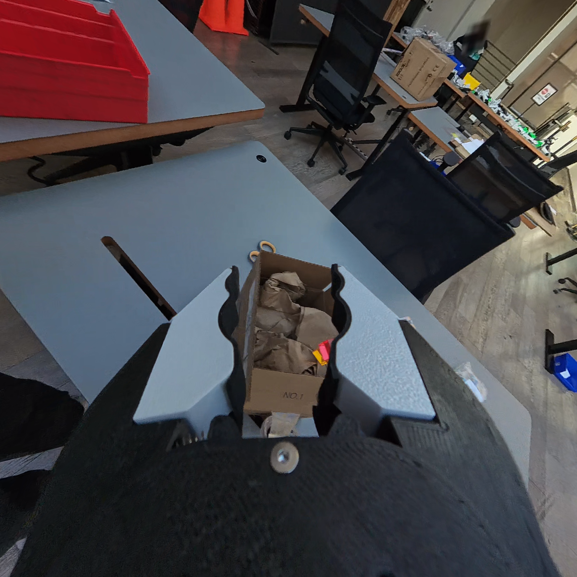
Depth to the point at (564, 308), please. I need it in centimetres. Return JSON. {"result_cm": 294.0}
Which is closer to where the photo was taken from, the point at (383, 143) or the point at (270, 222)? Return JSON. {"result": "point at (270, 222)"}
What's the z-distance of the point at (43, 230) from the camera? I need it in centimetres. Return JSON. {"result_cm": 44.8}
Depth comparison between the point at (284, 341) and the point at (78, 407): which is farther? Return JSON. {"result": "point at (78, 407)"}
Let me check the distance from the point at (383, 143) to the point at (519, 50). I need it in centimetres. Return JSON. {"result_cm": 570.2}
